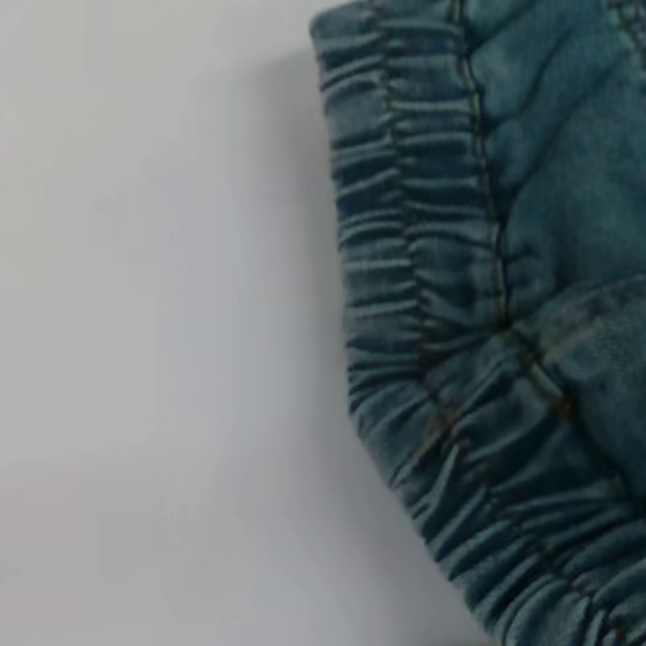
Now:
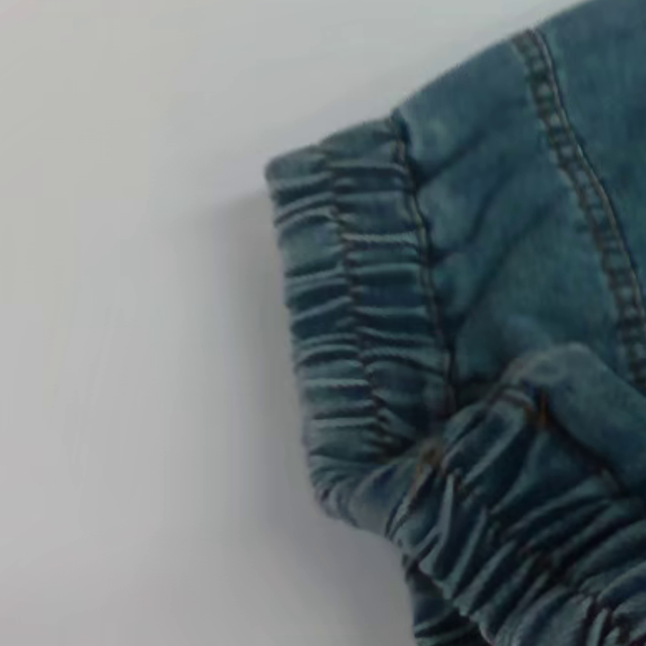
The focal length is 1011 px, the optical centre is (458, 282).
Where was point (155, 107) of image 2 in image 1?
out of view
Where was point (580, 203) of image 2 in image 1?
[643, 65]
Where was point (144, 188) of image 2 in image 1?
[185, 46]
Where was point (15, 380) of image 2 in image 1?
[60, 238]
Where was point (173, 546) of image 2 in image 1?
[224, 405]
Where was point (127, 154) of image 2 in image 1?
[167, 9]
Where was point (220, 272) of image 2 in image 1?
[266, 134]
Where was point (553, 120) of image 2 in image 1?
out of view
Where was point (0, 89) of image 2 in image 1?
out of view
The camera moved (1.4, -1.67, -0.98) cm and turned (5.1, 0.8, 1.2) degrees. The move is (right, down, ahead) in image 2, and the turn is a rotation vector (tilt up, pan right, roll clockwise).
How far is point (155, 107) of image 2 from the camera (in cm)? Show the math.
Same point in image 1: out of view, so can't triangulate
Depth by eye ≈ 43.9 cm
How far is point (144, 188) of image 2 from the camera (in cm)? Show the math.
Same point in image 1: (185, 46)
Lens distortion: small
With the camera's turn undone = (185, 46) rotated by (-5.1, -0.8, -1.2) degrees = (170, 144)
Parallax in y = 144 - 188 = -44 px
Pixels from centre = 144 - 282 = -138 px
Depth = (focal length * move down - pixels from centre * move ahead) / parallax = (1011 * (-1.67) - (-138) * (-0.98)) / (-44) = (-1688.37 - 135.24) / (-44) = -1823.61 / (-44) = 41.4 cm
